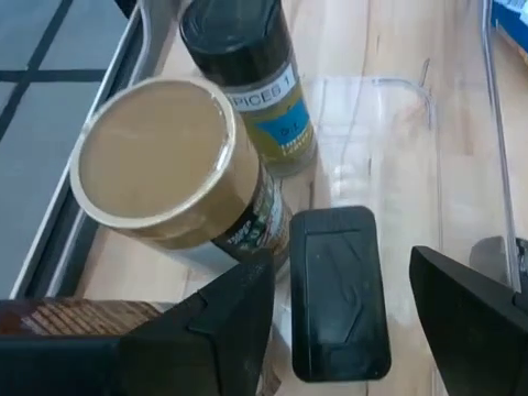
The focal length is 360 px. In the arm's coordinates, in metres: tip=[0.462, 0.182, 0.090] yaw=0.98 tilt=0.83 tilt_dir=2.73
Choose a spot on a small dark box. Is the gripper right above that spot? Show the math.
Small dark box: at (338, 288)
Where the gripper would land: (352, 271)
Gap right in the picture ~ -0.005 m
Gap up in the picture ~ -0.006 m
Picture right, in the arm's axes = (cos(yaw), sin(yaw)) = (cos(0.98), sin(0.98)) = (0.557, 0.830)
Picture up, in the arm's axes = (-sin(yaw), cos(yaw)) = (-0.830, 0.557)
Move = gap right * picture right + gap up * picture up = -0.005 * (0.557, 0.830) + (-0.006) * (-0.830, 0.557) = (0.002, -0.007) m
Goal = tip + move = (0.462, 0.182) + (0.002, -0.007) = (0.464, 0.175) m
Distance to move = sqrt(0.002**2 + (-0.007)**2) = 0.007 m
Lined up (within 0.02 m)? 0.007 < 0.02, so yes
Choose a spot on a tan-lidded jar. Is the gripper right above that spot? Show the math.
Tan-lidded jar: at (172, 165)
Where the gripper would land: (352, 271)
Gap right in the picture ~ -0.051 m
Gap up in the picture ~ 0.028 m
Picture right, in the arm's axes = (cos(yaw), sin(yaw)) = (cos(0.98), sin(0.98)) = (0.557, 0.830)
Picture up, in the arm's axes = (-sin(yaw), cos(yaw)) = (-0.830, 0.557)
Move = gap right * picture right + gap up * picture up = -0.051 * (0.557, 0.830) + 0.028 * (-0.830, 0.557) = (-0.052, -0.027) m
Goal = tip + move = (0.462, 0.182) + (-0.052, -0.027) = (0.410, 0.155) m
Distance to move = sqrt((-0.052)**2 + (-0.027)**2) = 0.059 m
Lined up (within 0.02 m)? 0.059 >= 0.02, so no
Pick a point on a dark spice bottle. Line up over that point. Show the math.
Dark spice bottle: at (250, 81)
Where the gripper would land: (352, 271)
Gap right in the picture ~ -0.040 m
Gap up in the picture ~ 0.084 m
Picture right, in the arm's axes = (cos(yaw), sin(yaw)) = (cos(0.98), sin(0.98)) = (0.557, 0.830)
Picture up, in the arm's axes = (-sin(yaw), cos(yaw)) = (-0.830, 0.557)
Move = gap right * picture right + gap up * picture up = -0.040 * (0.557, 0.830) + 0.084 * (-0.830, 0.557) = (-0.092, 0.014) m
Goal = tip + move = (0.462, 0.182) + (-0.092, 0.014) = (0.370, 0.196) m
Distance to move = sqrt((-0.092)**2 + 0.014**2) = 0.093 m
Lined up to begin with (within 0.02 m)? 0.093 >= 0.02, so no
